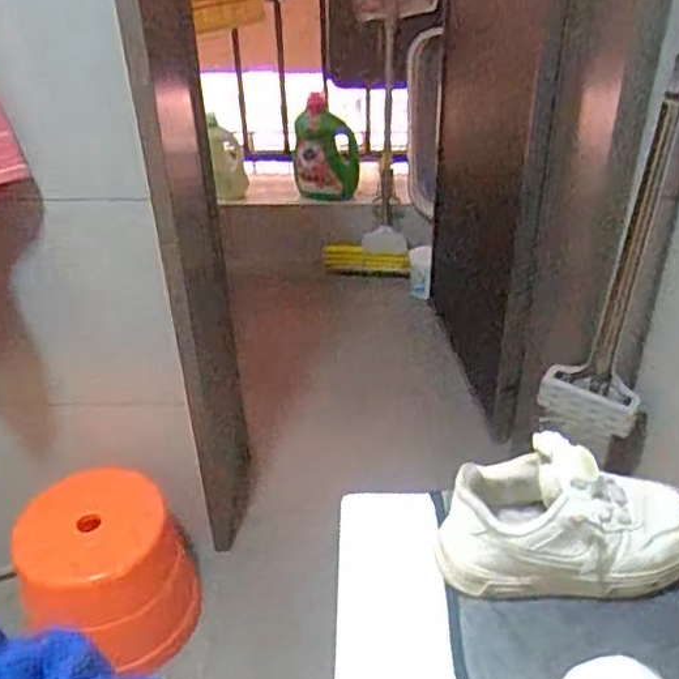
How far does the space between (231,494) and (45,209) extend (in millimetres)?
693

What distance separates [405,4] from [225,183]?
71.9 cm

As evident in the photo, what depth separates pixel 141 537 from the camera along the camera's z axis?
50.98 inches

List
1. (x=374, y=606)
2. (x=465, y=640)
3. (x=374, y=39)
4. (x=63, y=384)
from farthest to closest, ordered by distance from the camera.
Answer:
(x=374, y=39) → (x=63, y=384) → (x=374, y=606) → (x=465, y=640)

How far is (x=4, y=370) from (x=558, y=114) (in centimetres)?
108.5

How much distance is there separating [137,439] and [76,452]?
0.106 metres

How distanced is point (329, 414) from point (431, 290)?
0.479m

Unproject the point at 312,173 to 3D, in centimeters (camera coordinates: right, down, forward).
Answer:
(-7.8, -48.7, 227.9)

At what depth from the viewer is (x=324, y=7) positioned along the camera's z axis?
207.3 centimetres

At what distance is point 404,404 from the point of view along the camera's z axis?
2.240 metres

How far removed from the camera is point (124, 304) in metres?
1.294

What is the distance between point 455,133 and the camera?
2074mm

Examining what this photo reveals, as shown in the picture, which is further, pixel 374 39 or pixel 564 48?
pixel 374 39

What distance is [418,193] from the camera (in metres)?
2.227

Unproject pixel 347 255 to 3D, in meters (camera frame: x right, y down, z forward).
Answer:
(0.026, -0.255, 2.359)

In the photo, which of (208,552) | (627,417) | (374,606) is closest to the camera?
(374,606)

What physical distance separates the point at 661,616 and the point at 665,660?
3.4cm

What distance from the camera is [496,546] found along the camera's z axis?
20.70 inches

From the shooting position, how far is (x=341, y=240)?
93.16 inches

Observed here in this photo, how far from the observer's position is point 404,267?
89.55 inches

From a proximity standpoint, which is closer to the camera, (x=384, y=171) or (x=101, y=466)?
(x=101, y=466)

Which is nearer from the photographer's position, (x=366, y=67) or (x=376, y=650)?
(x=376, y=650)

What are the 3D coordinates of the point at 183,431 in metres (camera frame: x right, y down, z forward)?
(-0.286, 0.169, 1.454)
